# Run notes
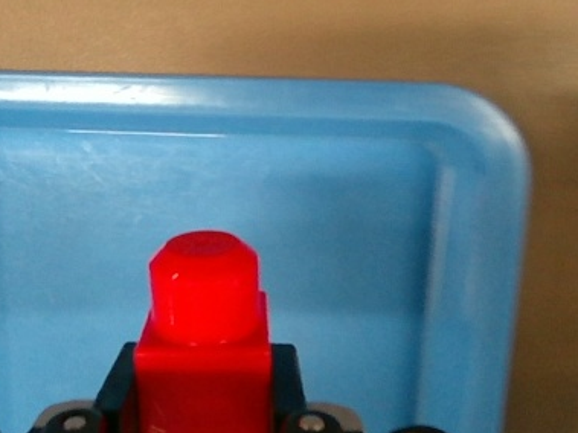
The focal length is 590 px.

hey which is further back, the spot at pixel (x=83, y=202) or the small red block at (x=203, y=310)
spot at pixel (x=83, y=202)
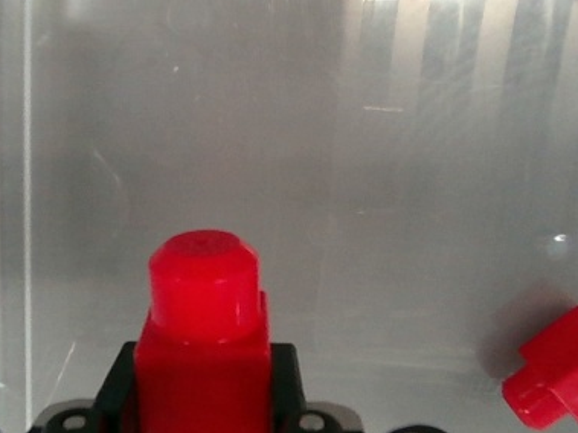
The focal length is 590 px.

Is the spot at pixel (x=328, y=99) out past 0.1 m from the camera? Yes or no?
yes
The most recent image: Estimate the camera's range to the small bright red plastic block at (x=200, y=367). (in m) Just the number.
0.131
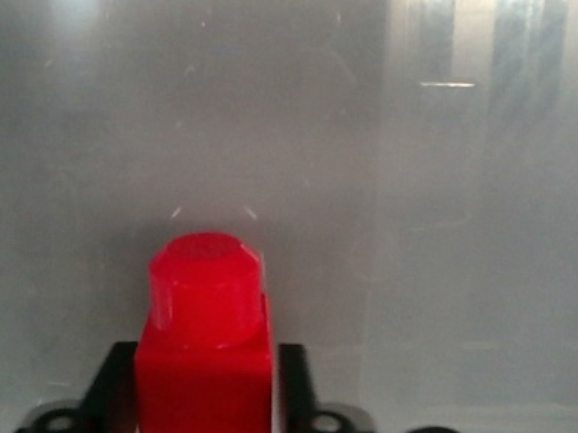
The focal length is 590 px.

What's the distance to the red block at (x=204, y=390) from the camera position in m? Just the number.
0.131
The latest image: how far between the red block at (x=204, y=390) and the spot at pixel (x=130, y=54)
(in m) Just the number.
0.081
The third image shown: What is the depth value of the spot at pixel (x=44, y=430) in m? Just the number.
0.115
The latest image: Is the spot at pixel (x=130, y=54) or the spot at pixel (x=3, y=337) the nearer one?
spot at pixel (x=130, y=54)
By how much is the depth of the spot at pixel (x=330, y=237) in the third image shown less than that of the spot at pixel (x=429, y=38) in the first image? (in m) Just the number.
0.076
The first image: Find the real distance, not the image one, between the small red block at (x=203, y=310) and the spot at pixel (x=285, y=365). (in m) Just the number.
0.030
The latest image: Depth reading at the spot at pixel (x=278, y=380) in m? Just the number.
0.157
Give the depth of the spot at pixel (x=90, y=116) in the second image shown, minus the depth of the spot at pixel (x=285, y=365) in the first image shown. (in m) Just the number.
0.096
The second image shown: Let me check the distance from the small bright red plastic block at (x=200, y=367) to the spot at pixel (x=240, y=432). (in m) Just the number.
0.017
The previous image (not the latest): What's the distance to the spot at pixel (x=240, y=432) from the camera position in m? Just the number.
0.134
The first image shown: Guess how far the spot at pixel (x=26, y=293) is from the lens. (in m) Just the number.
0.255
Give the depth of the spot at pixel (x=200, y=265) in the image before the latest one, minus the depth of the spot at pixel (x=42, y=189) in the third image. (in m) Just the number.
-0.020
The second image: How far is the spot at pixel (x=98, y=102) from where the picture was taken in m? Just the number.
0.243
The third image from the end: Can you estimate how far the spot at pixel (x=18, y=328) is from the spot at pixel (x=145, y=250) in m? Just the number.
0.069
